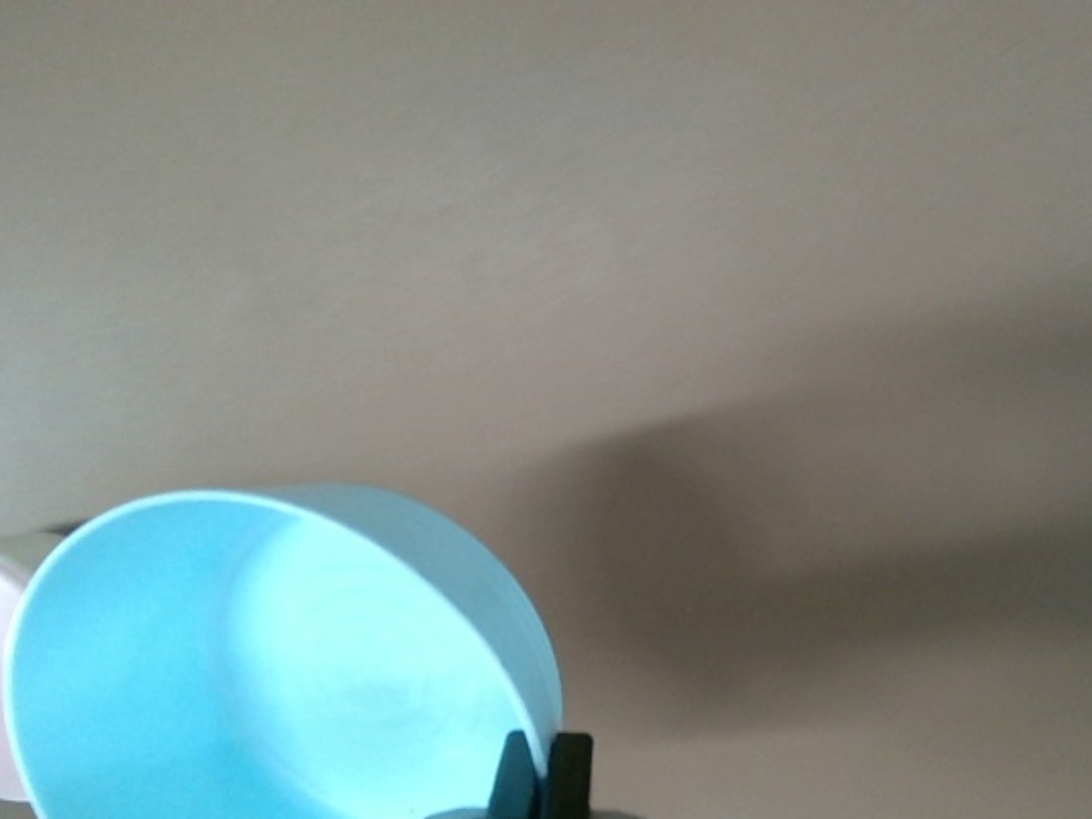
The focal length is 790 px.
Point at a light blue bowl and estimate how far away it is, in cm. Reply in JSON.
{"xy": [247, 675], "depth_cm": 19.8}
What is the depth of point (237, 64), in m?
0.278
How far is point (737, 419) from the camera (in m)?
0.268
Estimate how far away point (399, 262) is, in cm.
28.4
